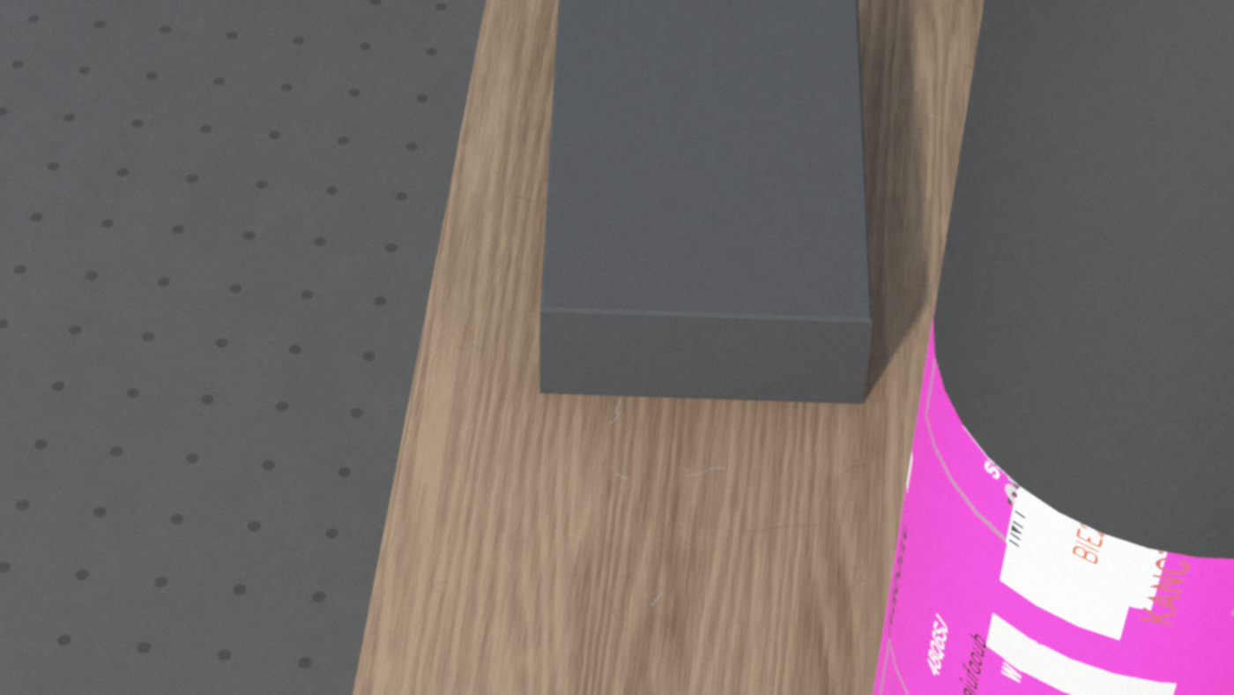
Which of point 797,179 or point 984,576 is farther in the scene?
point 797,179

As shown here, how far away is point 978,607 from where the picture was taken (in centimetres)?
47.9

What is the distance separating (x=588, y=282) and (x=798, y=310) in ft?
0.160

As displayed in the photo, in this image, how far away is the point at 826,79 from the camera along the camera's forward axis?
69.1cm

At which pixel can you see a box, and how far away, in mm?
(707, 202), 663 mm

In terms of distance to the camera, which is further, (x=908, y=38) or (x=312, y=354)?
(x=312, y=354)

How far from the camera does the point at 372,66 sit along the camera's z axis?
198.7 cm

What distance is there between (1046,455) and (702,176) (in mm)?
240

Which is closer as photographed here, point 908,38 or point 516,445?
point 516,445

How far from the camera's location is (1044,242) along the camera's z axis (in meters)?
0.412

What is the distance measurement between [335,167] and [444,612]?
52.04 inches

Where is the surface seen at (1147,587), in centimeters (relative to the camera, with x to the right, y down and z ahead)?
(8.5, 3.9, 44.9)

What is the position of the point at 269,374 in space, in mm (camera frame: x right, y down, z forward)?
(-223, 17, 1797)

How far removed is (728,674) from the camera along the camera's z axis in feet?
2.006

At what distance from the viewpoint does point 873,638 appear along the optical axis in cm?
61.8

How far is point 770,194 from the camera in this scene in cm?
66.5

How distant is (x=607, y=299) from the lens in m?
0.642

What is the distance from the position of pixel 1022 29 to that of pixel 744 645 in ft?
0.802
